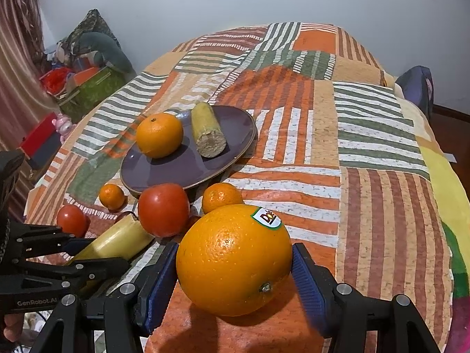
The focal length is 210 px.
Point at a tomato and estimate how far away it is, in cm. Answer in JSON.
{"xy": [164, 206], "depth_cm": 16.5}
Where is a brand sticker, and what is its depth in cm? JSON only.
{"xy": [264, 216], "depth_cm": 10.3}
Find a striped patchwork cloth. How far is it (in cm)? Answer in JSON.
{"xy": [346, 159], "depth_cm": 21.8}
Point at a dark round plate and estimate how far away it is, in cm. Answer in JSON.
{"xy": [183, 167], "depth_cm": 26.0}
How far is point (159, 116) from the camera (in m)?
0.262
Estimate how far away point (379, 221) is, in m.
0.158
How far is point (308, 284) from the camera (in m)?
0.083
